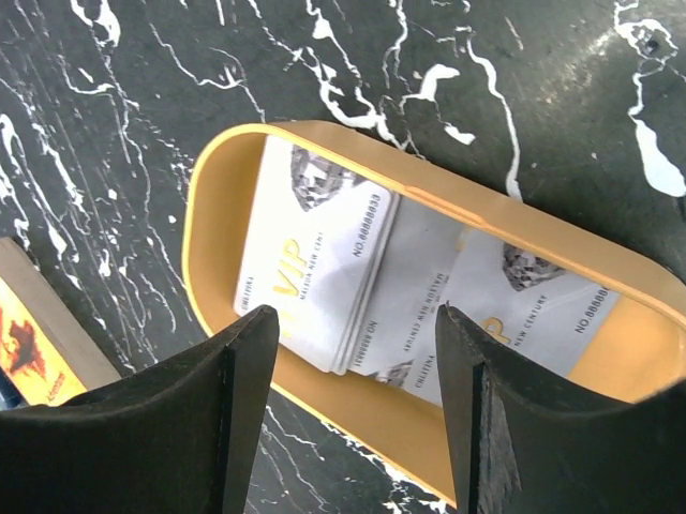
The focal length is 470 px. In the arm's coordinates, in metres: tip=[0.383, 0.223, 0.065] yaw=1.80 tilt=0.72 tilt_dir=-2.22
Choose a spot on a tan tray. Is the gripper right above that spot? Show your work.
Tan tray: pixel (653, 347)
Spot straight below the gripper: (398, 282)
Error right in the picture ≈ 0.087 m
Error up in the picture ≈ -0.013 m
Picture right, in the arm's axes = (cos(yaw), sin(yaw)) = (cos(1.80), sin(1.80)) = (-0.227, 0.974)
Picture up, in the arm's axes = (-sin(yaw), cos(yaw)) = (-0.974, -0.227)
Move = error right * picture right + error up * picture up = 0.087 * (-0.227, 0.974) + (-0.013) * (-0.974, -0.227) = (-0.007, 0.088) m
Target = tip + move = (0.383, 0.223) + (-0.007, 0.088) = (0.376, 0.311) m
Length of the move = sqrt((-0.007)^2 + 0.088^2) = 0.088 m
Lined up (within 0.02 m)? 0.088 >= 0.02, so no
